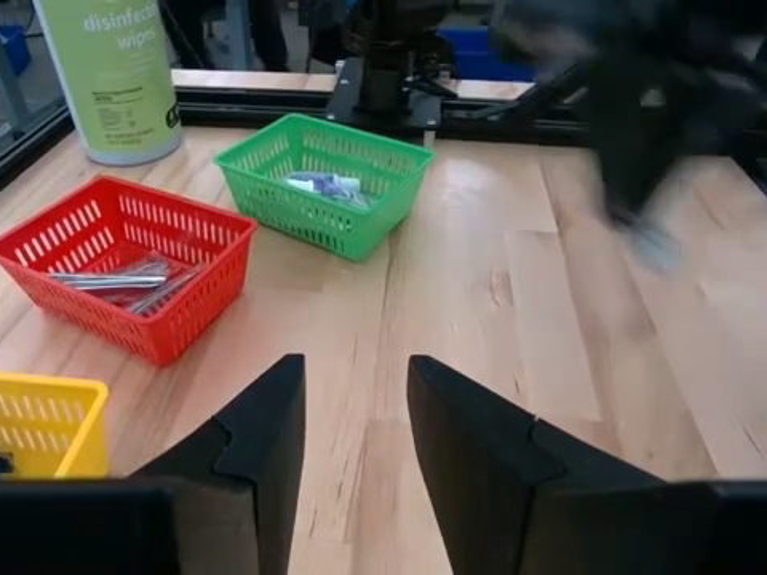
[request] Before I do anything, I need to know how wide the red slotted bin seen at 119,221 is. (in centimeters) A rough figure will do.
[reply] 15 centimeters.
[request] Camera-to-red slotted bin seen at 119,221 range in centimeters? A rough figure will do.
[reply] 42 centimeters.
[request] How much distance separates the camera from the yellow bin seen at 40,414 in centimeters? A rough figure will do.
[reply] 27 centimeters.
